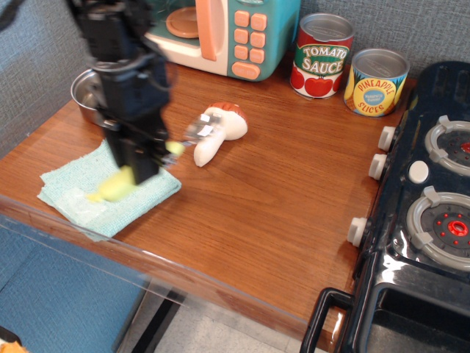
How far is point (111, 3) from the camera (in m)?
0.312
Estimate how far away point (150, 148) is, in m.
0.348
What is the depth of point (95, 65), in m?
0.316
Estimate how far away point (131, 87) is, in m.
0.332
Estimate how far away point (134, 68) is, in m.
0.319
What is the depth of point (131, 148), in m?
0.351
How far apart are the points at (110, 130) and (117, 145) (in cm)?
1.8
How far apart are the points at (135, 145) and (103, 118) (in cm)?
4.8
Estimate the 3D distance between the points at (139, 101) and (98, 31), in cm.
6.0
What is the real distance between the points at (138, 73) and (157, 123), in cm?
4.0
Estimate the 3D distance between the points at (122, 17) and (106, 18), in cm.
1.0
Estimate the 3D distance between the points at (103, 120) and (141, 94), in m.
0.051
